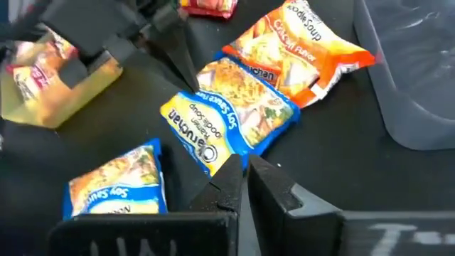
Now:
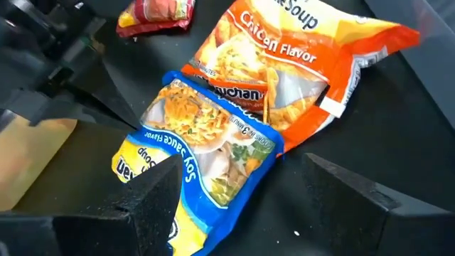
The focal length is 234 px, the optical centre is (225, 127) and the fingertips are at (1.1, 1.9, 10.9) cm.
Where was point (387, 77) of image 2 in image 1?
[357, 82]
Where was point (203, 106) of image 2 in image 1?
[246, 79]
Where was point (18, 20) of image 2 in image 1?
out of view
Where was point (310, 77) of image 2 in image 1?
[309, 70]
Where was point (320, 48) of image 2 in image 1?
[320, 53]
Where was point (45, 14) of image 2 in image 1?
out of view
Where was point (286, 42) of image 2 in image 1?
[300, 45]
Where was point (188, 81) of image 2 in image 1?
[232, 59]
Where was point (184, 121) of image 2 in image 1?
[230, 87]
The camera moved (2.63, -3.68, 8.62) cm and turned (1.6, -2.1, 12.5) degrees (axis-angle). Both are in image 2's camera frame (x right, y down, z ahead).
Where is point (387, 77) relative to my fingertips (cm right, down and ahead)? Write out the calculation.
Match in image 1: (357, 82)
Lens distortion: small
Without the rotation = (357, 82) rotated by (-1.6, 2.1, -12.5) degrees = (355, 59)
Shift in x = 355 − 387 = -32 px
Pixels from centre = 355 − 225 = 130 px
Depth = (focal length × move right − pixels from centre × move ahead) ÷ shift = (234 × 2.63 − 130 × 8.62) ÷ (-32) = (615.42 − 1120.6) ÷ (-32) = -505.18 ÷ (-32) = 15.8 cm
Right of the camera ≈ 11.1 cm
Down from the camera ≈ -3.4 cm
From the fingertips = (right, down, depth) − fingertips = (11.1, -3.4, 15.8) − (1.1, 1.9, 10.9) = (10.0, -5.3, 4.9) cm
Between the fingers? no
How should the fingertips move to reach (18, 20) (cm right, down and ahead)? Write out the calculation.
Match in image 1: out of view, so can't triangulate
Depth ≈ 12.9 cm
Right of the camera ≈ -11.6 cm
Down from the camera ≈ -5.9 cm
From the fingertips = (right, down, depth) − fingertips = (-11.6, -5.9, 12.9) − (1.1, 1.9, 10.9) = (-12.7, -7.8, 2.0) cm
Between the fingers? no
